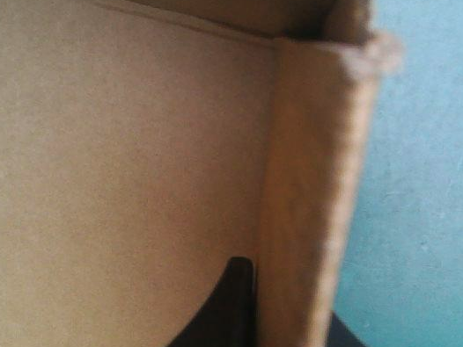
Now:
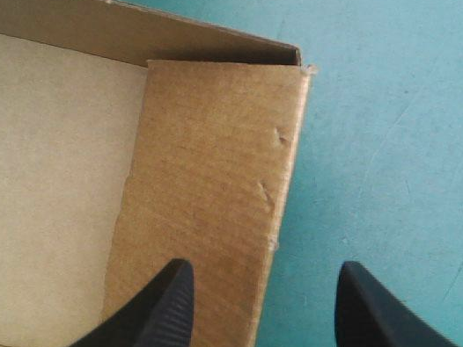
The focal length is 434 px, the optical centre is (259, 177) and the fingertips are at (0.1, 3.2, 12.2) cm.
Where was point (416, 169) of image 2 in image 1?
out of view
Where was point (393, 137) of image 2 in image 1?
out of view
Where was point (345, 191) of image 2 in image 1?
[430, 182]
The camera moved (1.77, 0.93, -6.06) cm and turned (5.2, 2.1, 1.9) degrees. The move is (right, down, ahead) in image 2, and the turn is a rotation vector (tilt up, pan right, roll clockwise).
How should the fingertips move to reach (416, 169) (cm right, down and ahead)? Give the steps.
In image 1: out of view, so can't triangulate
Depth by eye ≈ 25.2 cm
Right of the camera = (x − centre x) × depth ÷ focal length = (416 − 259) × 25.2 ÷ 434 = 9.1 cm
Down from the camera = (y − centre y) × depth ÷ focal length = (169 − 177) × 25.2 ÷ 434 = -0.5 cm
From the fingertips = (right, down, depth) − fingertips = (9.1, -0.5, 25.2) − (0.1, 3.2, 12.2) = (9.0, -3.7, 13.0) cm
Between the fingers? no
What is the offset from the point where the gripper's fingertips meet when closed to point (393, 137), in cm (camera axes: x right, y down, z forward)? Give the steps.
In image 1: out of view, so can't triangulate
Depth by eye ≈ 25.1 cm
Right of the camera = (x − centre x) × depth ÷ focal length = (393 − 259) × 25.1 ÷ 434 = 7.7 cm
Down from the camera = (y − centre y) × depth ÷ focal length = (137 − 177) × 25.1 ÷ 434 = -2.3 cm
From the fingertips = (right, down, depth) − fingertips = (7.7, -2.3, 25.1) − (0.1, 3.2, 12.2) = (7.6, -5.5, 12.9) cm
Between the fingers? no
